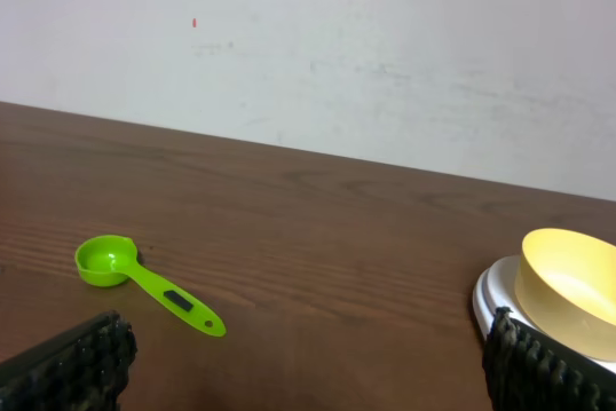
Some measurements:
1. If this image were displayed mirrored, would the part of the white scale at pixel 491,294 show up on the right or left half?
left
2. Taking x to grow rightward, would the offset dx = x_centre - x_object for the white scale at pixel 491,294 be positive or negative?
negative
